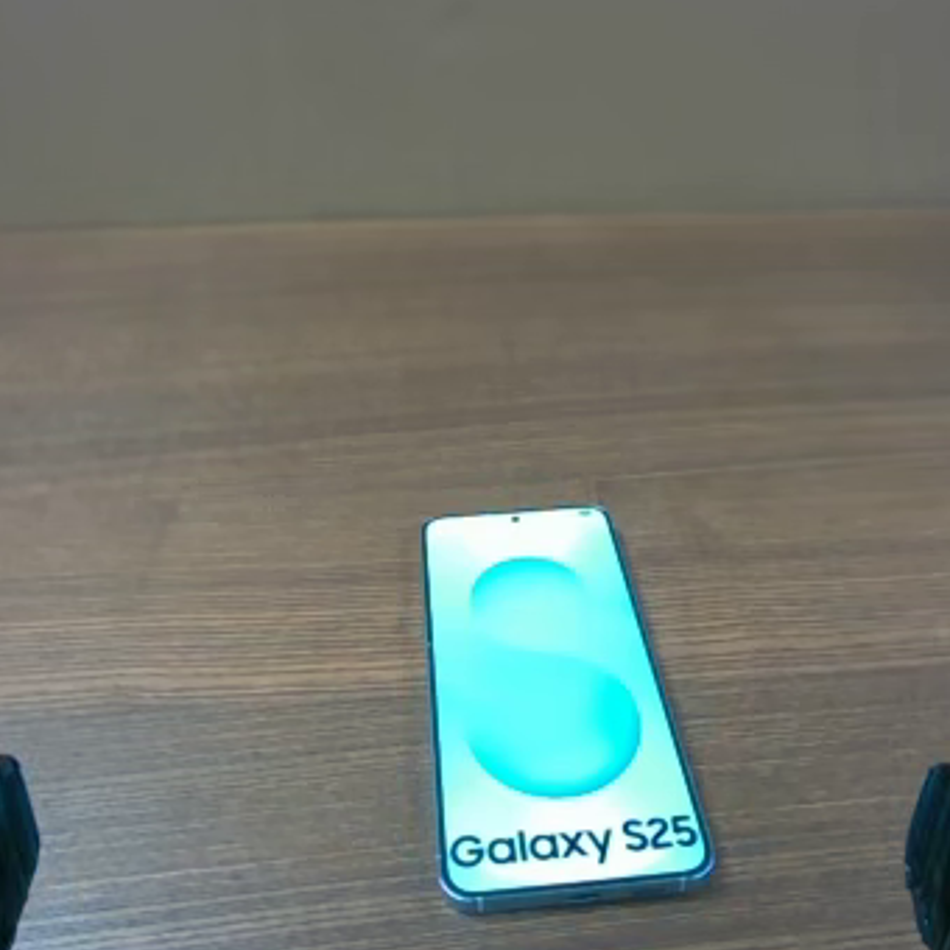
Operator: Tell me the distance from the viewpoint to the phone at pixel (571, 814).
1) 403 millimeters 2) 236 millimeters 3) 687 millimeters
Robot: 2
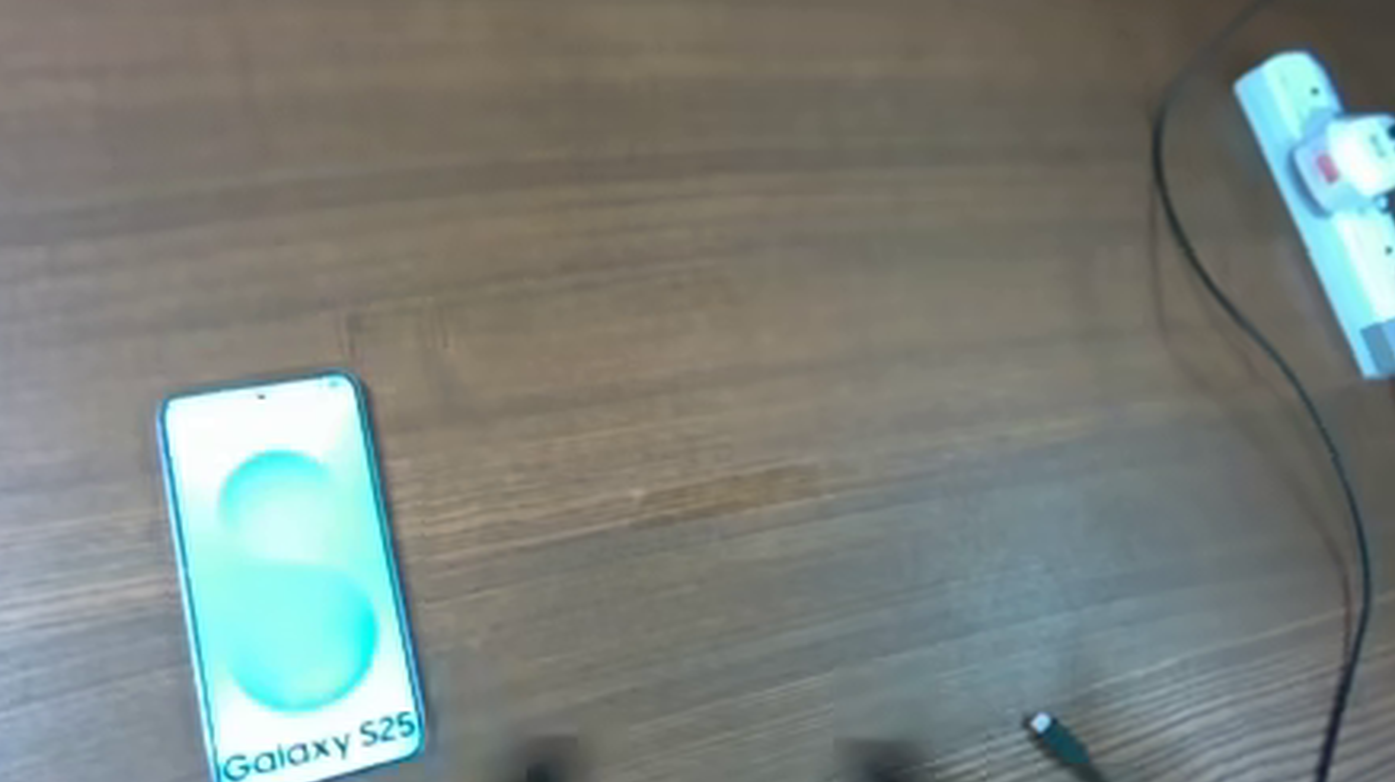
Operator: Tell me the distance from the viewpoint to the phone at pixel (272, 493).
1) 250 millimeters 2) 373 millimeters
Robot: 2
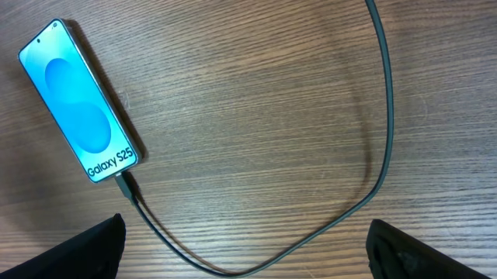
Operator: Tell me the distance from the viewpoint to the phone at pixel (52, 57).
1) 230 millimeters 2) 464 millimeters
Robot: 1
